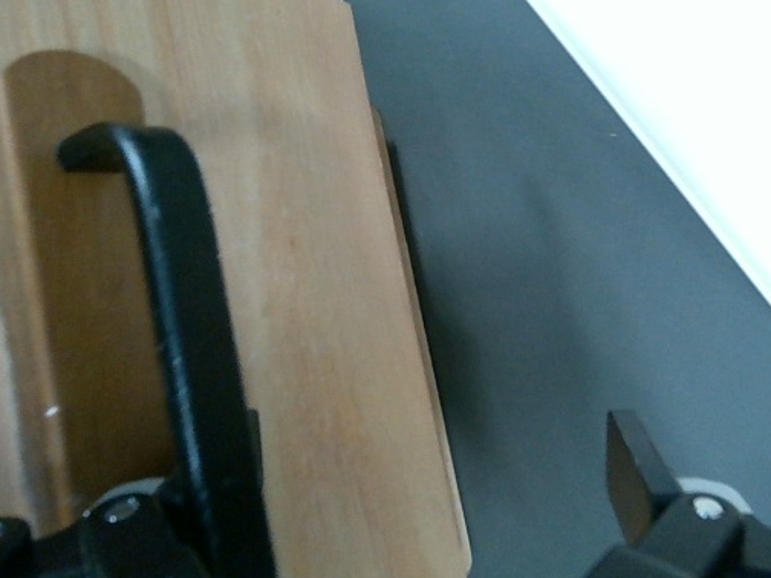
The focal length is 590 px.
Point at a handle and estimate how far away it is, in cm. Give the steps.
Location: (156, 161)
Edge pixels: (114, 124), (270, 546)
Size in the image = sqrt((270 - 114)**2 + (546 - 124)**2) = 450 px
True size ~ 8.5 cm
Distance = focal length * true size / size in the image = 590 * 8.5 / 450 = 11.1 cm
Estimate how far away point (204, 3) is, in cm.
19.7
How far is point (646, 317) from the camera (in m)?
0.334
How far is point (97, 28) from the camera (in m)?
0.165
